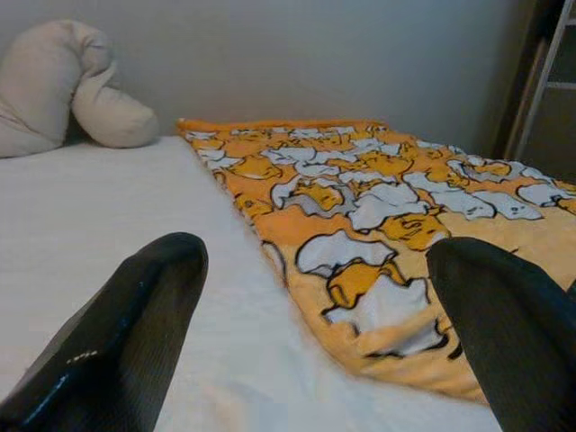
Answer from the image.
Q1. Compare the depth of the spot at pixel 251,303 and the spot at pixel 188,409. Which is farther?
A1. The spot at pixel 251,303

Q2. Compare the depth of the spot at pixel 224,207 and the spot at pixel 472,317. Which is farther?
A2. The spot at pixel 224,207

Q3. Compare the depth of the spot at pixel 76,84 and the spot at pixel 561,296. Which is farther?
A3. The spot at pixel 76,84

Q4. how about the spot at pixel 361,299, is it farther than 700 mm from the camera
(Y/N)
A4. N

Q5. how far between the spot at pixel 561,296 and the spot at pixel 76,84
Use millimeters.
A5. About 1092 mm

